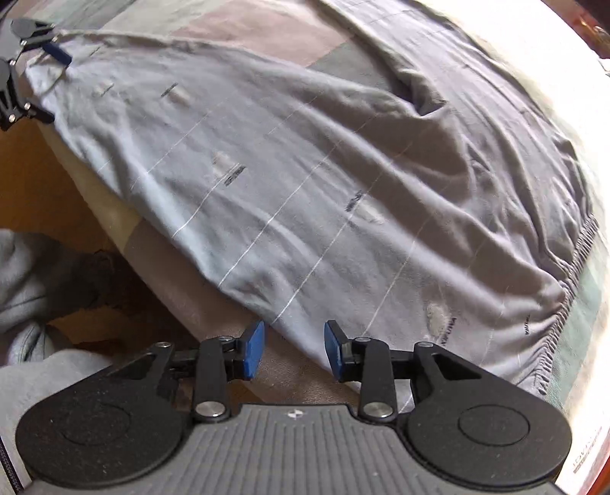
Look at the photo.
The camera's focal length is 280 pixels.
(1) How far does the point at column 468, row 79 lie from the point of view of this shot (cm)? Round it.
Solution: 33 centimetres
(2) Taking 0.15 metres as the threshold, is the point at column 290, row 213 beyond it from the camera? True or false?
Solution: true
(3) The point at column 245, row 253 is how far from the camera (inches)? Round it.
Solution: 8 inches
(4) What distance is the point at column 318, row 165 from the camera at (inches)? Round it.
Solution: 9 inches
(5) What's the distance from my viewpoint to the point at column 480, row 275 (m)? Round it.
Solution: 0.21 metres
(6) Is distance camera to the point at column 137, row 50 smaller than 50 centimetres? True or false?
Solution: true
